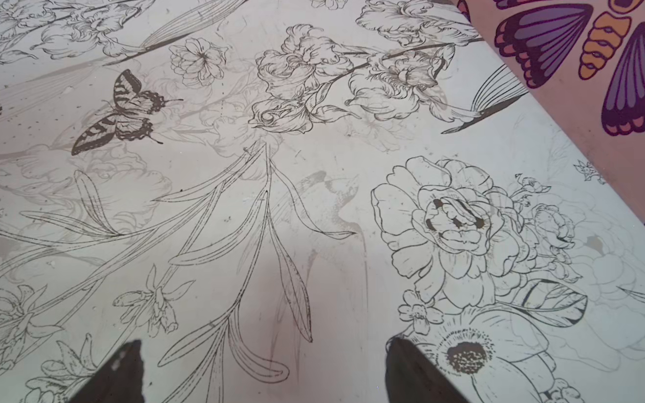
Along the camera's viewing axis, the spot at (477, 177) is 27 cm out.
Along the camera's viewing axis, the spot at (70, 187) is 20 cm out.
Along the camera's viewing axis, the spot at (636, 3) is 30 cm out.
